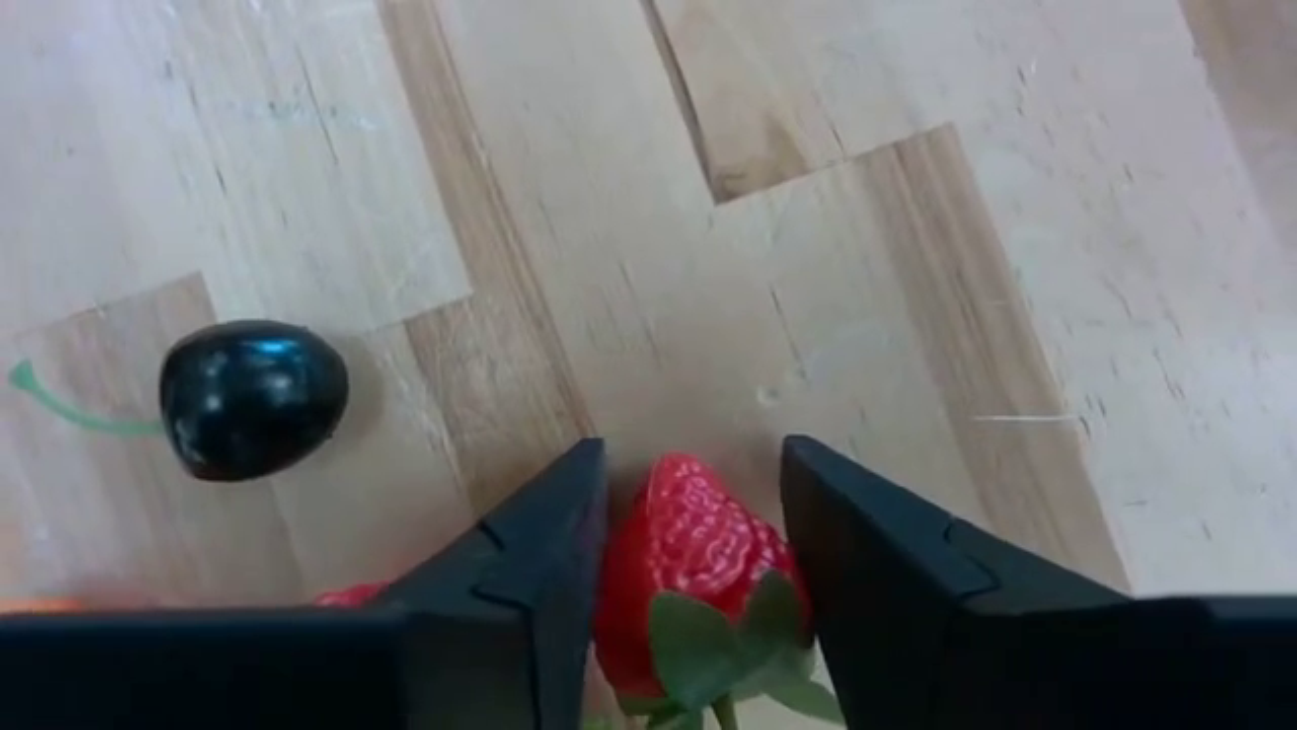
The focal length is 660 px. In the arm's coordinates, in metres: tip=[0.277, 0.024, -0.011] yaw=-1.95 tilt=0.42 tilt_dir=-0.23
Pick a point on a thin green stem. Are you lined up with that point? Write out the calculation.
Thin green stem: at (98, 422)
Spot straight below the gripper: (709, 476)
Error right in the picture ≈ -0.105 m
Error up in the picture ≈ 0.008 m
Picture right, in the arm's axes = (cos(yaw), sin(yaw)) = (cos(-1.95), sin(-1.95)) = (-0.370, -0.929)
Picture up, in the arm's axes = (-sin(yaw), cos(yaw)) = (0.929, -0.370)
Move = error right × picture right + error up × picture up = -0.105 × (-0.370, -0.929) + 0.008 × (0.929, -0.370) = (0.046, 0.095) m
Goal = tip + move = (0.277, 0.024) + (0.046, 0.095) = (0.323, 0.119) m
Distance to move = √(0.046² + 0.095²) = 0.106 m
Lined up (within 0.02 m)? 0.106 ≥ 0.02, so no
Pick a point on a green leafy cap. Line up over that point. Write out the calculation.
Green leafy cap: at (696, 649)
Spot straight below the gripper: (709, 476)
Error right in the picture ≈ -0.002 m
Error up in the picture ≈ -0.021 m
Picture right, in the arm's axes = (cos(yaw), sin(yaw)) = (cos(-1.95), sin(-1.95)) = (-0.370, -0.929)
Picture up, in the arm's axes = (-sin(yaw), cos(yaw)) = (0.929, -0.370)
Move = error right × picture right + error up × picture up = -0.002 × (-0.370, -0.929) + (-0.021) × (0.929, -0.370) = (-0.019, 0.010) m
Goal = tip + move = (0.277, 0.024) + (-0.019, 0.010) = (0.258, 0.034) m
Distance to move = √((-0.019)² + 0.010²) = 0.021 m
Lined up already (within 0.02 m)? 0.021 ≥ 0.02, so no
